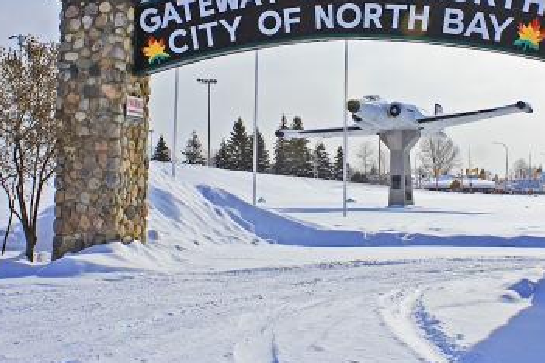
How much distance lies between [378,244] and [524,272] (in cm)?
852

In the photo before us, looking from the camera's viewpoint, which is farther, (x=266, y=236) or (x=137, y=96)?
(x=266, y=236)

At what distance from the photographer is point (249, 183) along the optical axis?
42888mm

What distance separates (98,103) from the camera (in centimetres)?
1080

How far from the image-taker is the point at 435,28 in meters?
10.4

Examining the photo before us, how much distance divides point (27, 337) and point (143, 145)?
6.44 m

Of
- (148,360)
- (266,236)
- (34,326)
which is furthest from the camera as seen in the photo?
(266,236)

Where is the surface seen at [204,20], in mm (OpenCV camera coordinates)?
(-1129, -2656, 11389)

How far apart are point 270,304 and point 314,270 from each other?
307 cm

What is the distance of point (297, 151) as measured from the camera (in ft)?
243

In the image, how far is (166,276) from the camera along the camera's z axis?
9017mm

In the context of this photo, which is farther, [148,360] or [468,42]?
[468,42]

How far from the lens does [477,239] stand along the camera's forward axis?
1785cm

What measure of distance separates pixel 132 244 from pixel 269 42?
3.84 meters

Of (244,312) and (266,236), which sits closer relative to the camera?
(244,312)

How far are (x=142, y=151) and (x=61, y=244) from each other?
198cm

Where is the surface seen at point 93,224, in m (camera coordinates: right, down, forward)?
(-2.70, 0.64, 10.74)

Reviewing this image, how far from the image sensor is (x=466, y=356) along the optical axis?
15.5 ft

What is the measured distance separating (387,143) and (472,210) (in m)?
7.13

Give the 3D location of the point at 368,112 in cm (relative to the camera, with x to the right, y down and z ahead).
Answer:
(516, -371, 3698)

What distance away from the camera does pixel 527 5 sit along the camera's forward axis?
9708 millimetres

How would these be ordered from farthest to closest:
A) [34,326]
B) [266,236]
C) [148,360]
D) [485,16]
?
[266,236] > [485,16] > [34,326] > [148,360]

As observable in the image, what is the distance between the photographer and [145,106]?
1171cm
